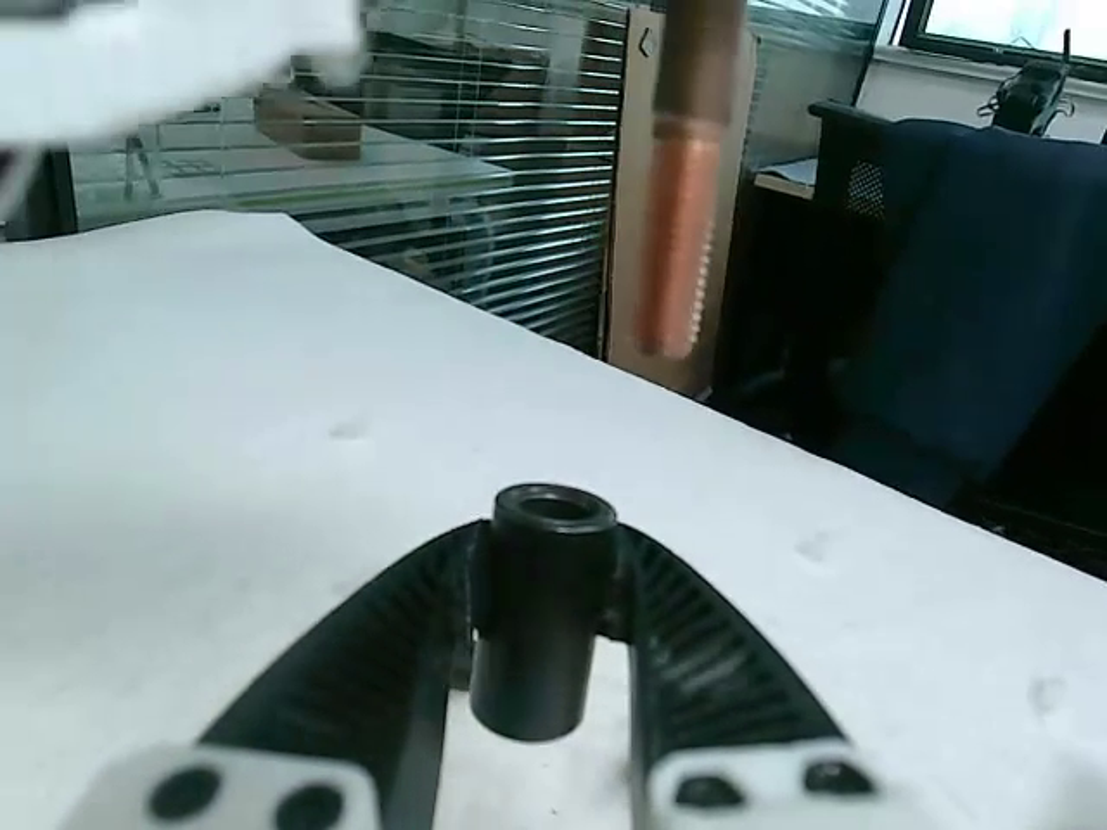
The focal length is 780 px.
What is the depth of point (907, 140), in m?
0.514
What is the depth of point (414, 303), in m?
0.590
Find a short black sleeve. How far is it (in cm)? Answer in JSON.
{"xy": [540, 606], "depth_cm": 11.3}
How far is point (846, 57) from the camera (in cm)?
159.0
